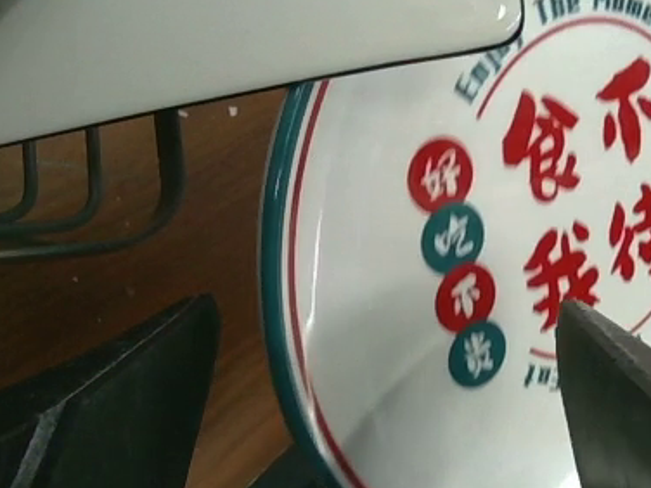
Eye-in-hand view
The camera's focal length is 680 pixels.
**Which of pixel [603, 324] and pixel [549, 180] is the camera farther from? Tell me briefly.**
Pixel [549, 180], I'd say.

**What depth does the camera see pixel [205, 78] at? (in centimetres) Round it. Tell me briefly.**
I'd estimate 12 cm.

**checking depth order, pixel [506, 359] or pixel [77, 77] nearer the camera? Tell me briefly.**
Pixel [77, 77] is in front.

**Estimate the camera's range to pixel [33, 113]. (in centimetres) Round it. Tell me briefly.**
14 cm.

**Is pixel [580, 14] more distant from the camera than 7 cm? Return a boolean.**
True

